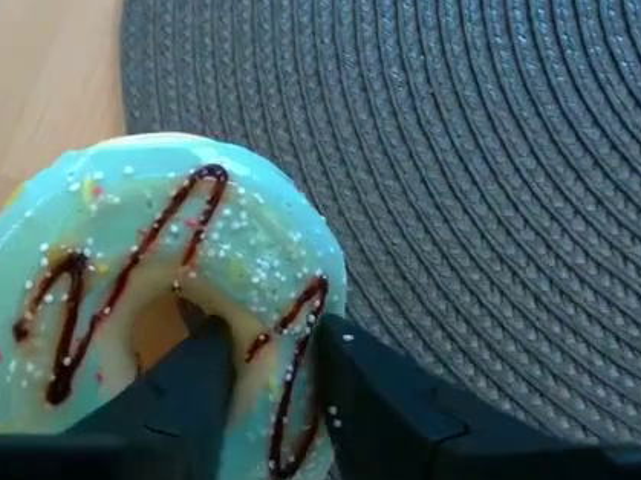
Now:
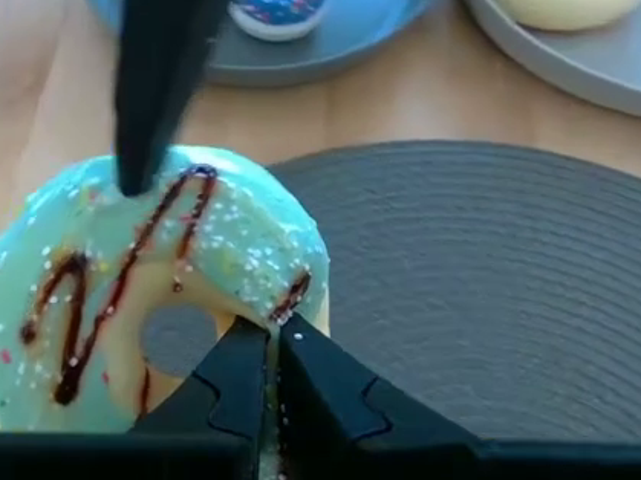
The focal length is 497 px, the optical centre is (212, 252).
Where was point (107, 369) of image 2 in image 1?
moved
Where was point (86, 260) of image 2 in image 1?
moved
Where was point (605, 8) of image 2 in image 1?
out of view
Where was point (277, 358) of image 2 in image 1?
on the gripper
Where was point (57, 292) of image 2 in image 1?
moved
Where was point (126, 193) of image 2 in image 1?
moved
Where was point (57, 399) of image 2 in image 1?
moved
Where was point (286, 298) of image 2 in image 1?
moved
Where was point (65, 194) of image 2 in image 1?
moved
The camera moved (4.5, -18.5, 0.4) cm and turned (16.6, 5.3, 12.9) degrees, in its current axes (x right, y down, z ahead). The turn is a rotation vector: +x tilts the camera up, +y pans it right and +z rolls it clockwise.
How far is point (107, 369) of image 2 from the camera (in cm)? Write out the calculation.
Match in image 1: it moved, so can't triangulate
Depth by eye: about 9.8 cm
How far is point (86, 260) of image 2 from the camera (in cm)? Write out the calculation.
Match in image 1: it moved, so can't triangulate
Depth by eye: about 9.8 cm
